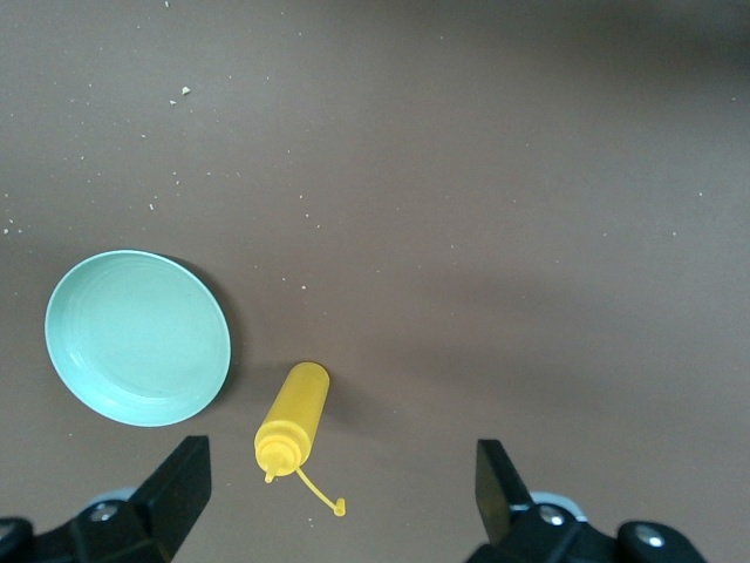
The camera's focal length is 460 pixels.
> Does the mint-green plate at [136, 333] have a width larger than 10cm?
yes
